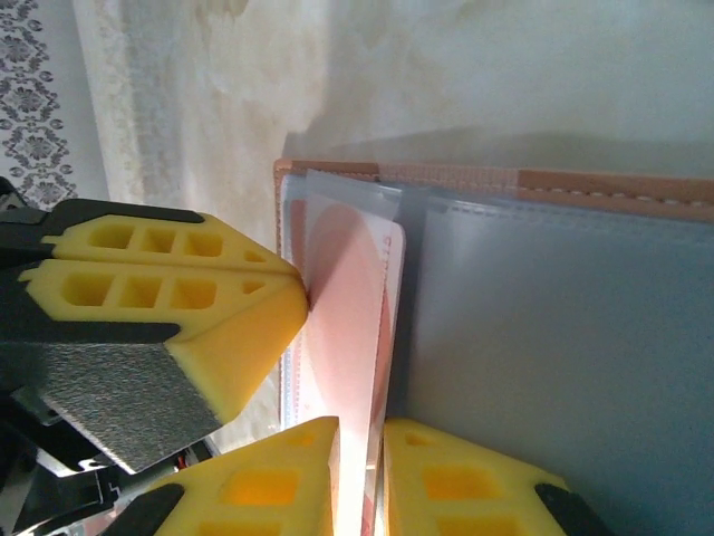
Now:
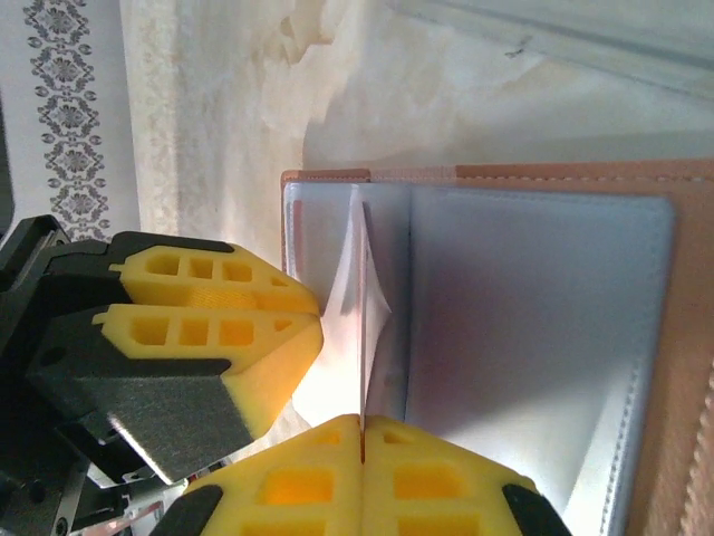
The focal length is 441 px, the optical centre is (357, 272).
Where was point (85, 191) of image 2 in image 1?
[51, 179]
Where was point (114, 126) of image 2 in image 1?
[75, 108]
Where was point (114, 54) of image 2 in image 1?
[67, 29]
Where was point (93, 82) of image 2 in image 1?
[47, 61]
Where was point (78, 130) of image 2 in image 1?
[37, 114]
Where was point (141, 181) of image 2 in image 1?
[108, 165]
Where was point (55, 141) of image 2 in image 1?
[12, 127]
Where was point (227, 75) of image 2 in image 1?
[174, 38]
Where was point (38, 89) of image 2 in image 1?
out of view
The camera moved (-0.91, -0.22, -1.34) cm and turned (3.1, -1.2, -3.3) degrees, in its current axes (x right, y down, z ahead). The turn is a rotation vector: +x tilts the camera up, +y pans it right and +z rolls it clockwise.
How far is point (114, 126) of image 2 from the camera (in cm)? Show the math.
Match in image 1: (75, 108)
Lens distortion: small
With the camera's turn undone = (75, 108) rotated by (-3.1, 1.2, 3.3) degrees = (102, 121)
Shift in x = 102 - 114 = -12 px
Pixels from centre = 102 - 357 = -255 px
Depth = (focal length * move right - pixels from centre * move ahead) / shift = (441 * (-0.91) - (-255) * (-1.34)) / (-12) = (-401.31 - 341.7) / (-12) = -743.01 / (-12) = 61.9 cm
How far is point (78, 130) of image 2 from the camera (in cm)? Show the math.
Match in image 1: (37, 114)
Lens distortion: small
With the camera's turn undone = (37, 114) rotated by (-3.1, 1.2, 3.3) degrees = (65, 125)
Shift in x = 65 - 78 = -13 px
Pixels from centre = 65 - 357 = -292 px
Depth = (focal length * move right - pixels from centre * move ahead) / shift = (441 * (-0.91) - (-292) * (-1.34)) / (-13) = (-401.31 - 391.28) / (-13) = -792.59 / (-13) = 61.0 cm
